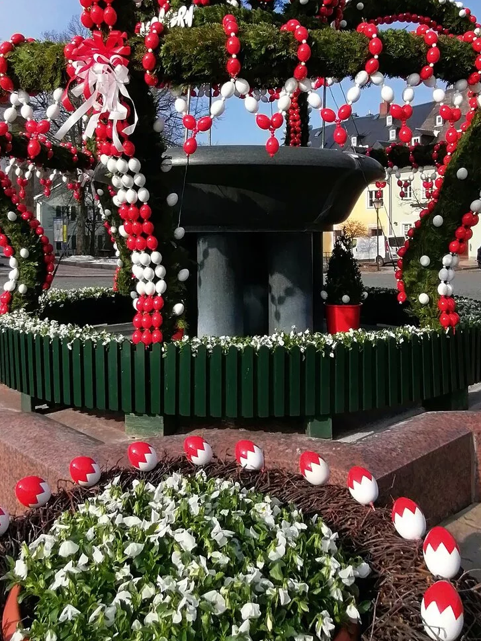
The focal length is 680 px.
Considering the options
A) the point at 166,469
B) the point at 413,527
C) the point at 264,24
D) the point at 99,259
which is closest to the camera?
the point at 413,527

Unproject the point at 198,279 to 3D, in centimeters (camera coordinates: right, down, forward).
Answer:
(-35, -35, 560)

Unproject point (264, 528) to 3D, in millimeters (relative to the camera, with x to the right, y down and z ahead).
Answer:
(67, 576, 1976)

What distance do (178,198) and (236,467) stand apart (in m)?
2.65

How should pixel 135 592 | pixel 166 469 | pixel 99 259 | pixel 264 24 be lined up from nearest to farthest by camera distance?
pixel 135 592, pixel 166 469, pixel 264 24, pixel 99 259

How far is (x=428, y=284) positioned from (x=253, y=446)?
3.16 m

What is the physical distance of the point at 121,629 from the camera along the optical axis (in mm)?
1693

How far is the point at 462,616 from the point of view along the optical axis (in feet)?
6.11

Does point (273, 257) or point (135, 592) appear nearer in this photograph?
point (135, 592)

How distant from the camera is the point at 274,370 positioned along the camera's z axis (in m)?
4.58

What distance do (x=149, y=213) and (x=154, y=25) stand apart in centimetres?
125

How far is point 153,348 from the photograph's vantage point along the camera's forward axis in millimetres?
4654

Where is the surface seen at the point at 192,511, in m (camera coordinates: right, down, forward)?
(-0.13, 0.53, 1.99)

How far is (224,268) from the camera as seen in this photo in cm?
554

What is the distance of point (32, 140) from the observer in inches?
246

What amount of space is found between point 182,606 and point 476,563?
2.04m

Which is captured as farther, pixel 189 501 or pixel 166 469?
pixel 166 469

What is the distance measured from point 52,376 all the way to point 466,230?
132 inches

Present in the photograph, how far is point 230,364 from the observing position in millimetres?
4552

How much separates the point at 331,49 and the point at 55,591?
11.0 feet

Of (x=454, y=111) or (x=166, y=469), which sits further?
(x=454, y=111)

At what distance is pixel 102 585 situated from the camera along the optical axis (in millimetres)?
1799

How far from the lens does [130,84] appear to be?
417cm
